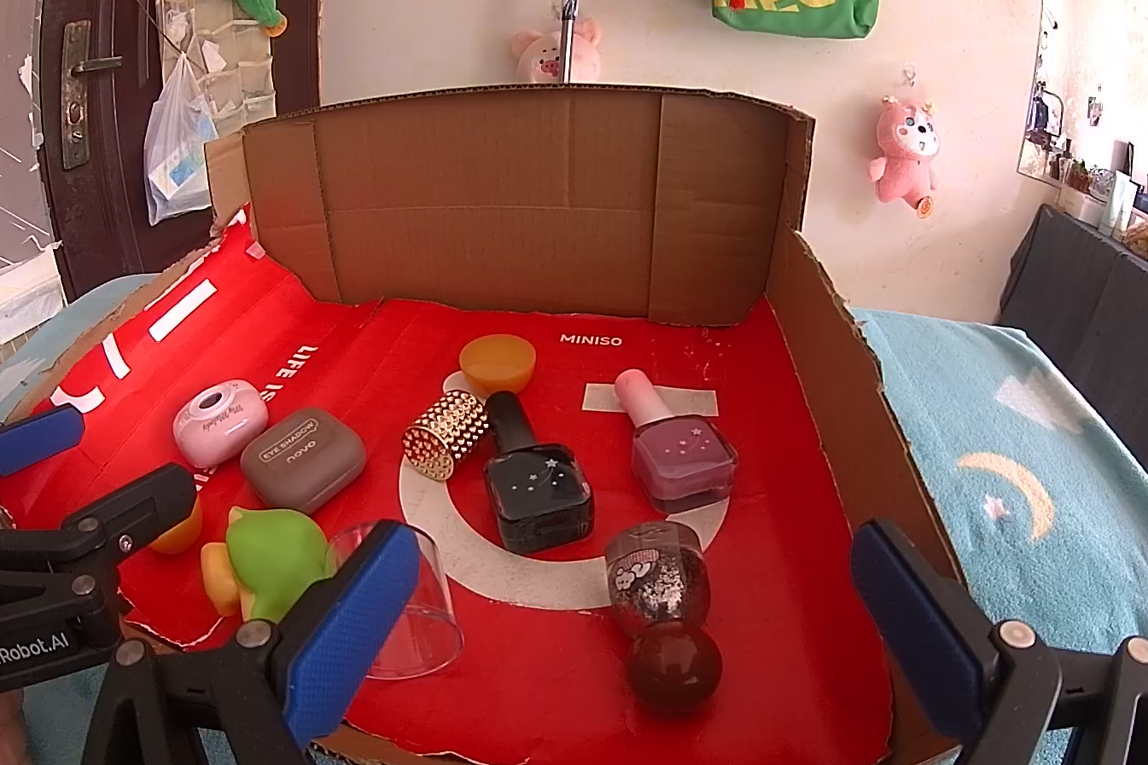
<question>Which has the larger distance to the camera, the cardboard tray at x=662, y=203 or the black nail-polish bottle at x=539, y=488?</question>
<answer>cardboard tray</answer>
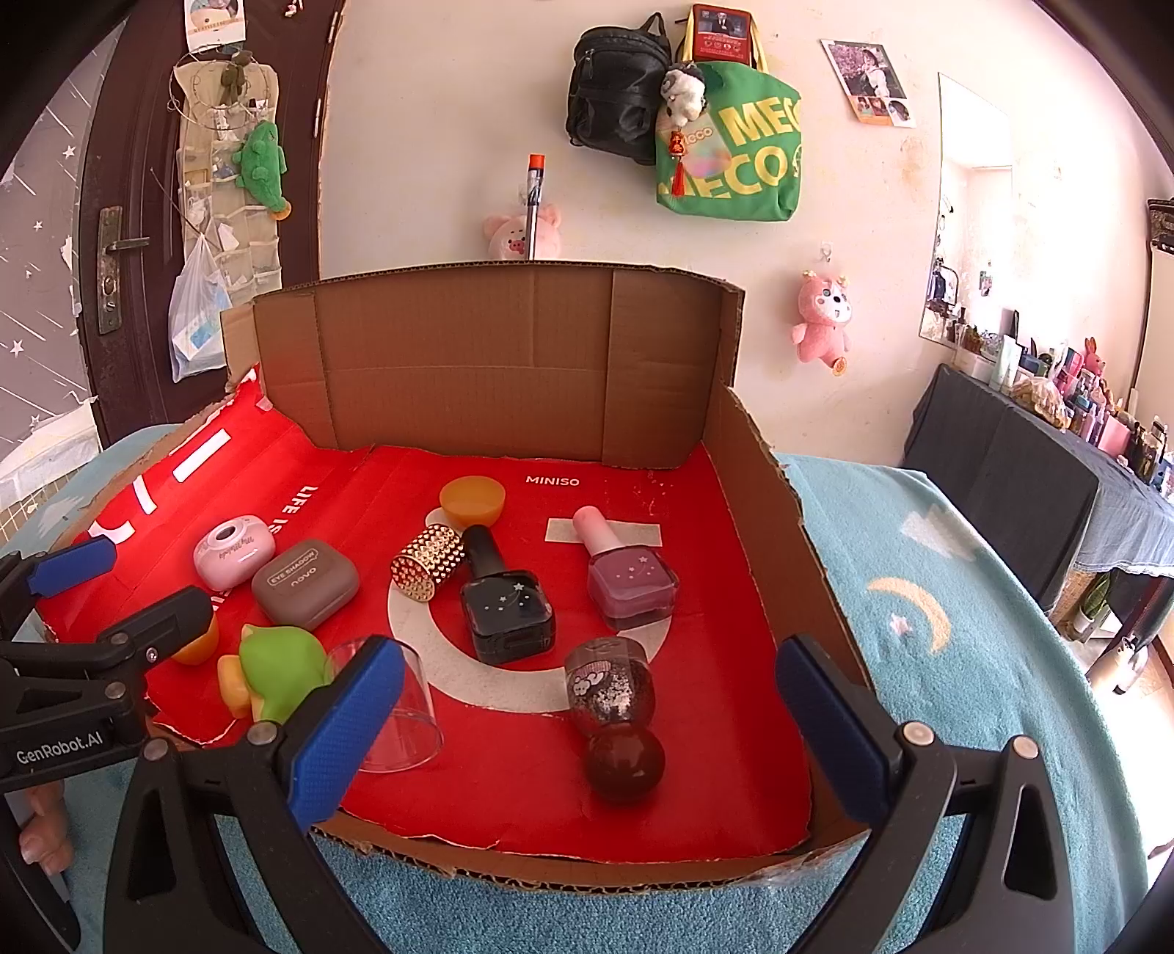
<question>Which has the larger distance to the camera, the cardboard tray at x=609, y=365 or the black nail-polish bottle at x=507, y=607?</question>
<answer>cardboard tray</answer>
